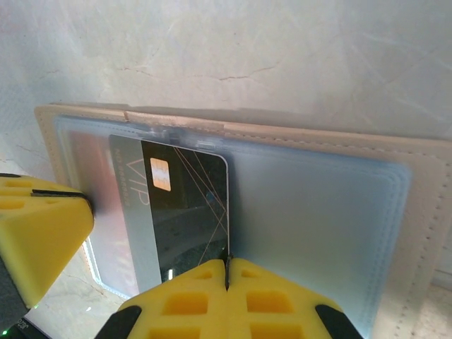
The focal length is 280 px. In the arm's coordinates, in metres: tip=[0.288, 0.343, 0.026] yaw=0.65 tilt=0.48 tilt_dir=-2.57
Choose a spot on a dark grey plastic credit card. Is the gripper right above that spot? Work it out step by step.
Dark grey plastic credit card: at (187, 211)
Going straight down, the gripper lands at: (244, 249)
Gap right in the picture ≈ -0.021 m
Gap up in the picture ≈ 0.014 m
Picture right, in the arm's axes = (cos(yaw), sin(yaw)) = (cos(0.65), sin(0.65)) = (0.796, 0.605)
Picture up, in the arm's axes = (-sin(yaw), cos(yaw)) = (-0.605, 0.796)
Move = gap right × picture right + gap up × picture up = -0.021 × (0.796, 0.605) + 0.014 × (-0.605, 0.796) = (-0.025, -0.002) m
Target = tip + move = (0.288, 0.343) + (-0.025, -0.002) = (0.263, 0.341) m
Distance to move = √((-0.025)² + (-0.002)²) = 0.025 m
Lined up (within 0.02 m)? 0.025 ≥ 0.02, so no
